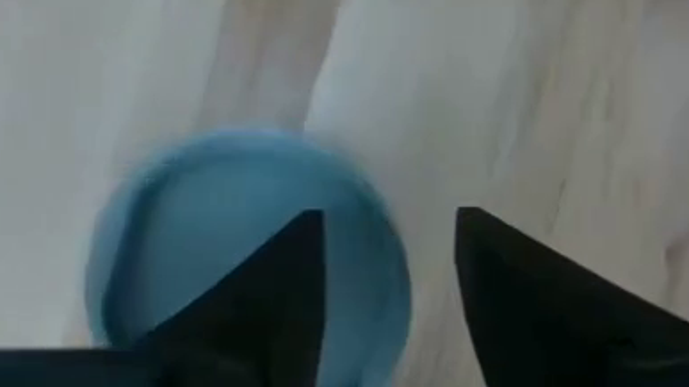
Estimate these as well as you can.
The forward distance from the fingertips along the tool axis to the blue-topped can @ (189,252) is 0.6 inches.
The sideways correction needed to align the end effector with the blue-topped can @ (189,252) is 1.7 inches to the left.
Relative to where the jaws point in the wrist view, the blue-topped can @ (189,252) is 0.5 inches down.
